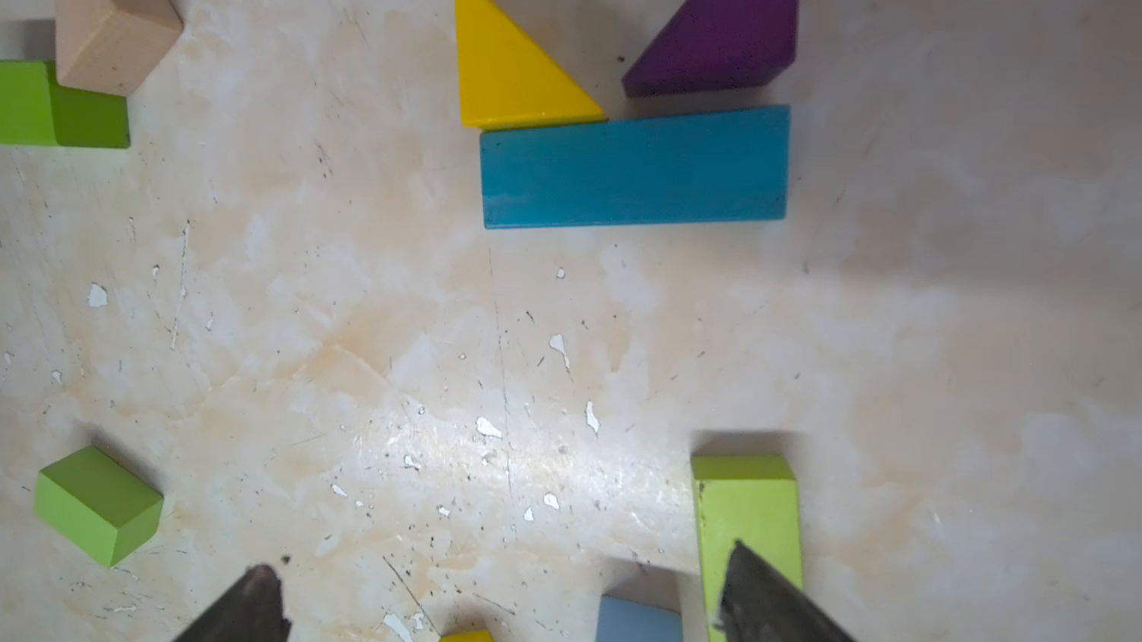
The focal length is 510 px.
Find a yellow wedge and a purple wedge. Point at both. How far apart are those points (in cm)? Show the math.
Yellow wedge: pixel (511, 66), depth ≈ 14.5 cm
Purple wedge: pixel (731, 18), depth ≈ 12.8 cm
Difference in the image plane ≈ 5.6 cm
Depth difference = 14.5 - 12.8 = 1.7 cm
Straight-line distance = √(difference in the image plane² + depth difference²) = √(5.6² + 1.7²) = 5.9 cm
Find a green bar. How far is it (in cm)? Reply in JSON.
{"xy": [746, 515], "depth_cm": 16.2}
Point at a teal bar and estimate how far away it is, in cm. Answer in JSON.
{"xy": [633, 170], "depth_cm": 15.3}
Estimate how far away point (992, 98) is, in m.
0.14
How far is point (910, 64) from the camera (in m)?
0.14
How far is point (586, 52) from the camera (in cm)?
16.5
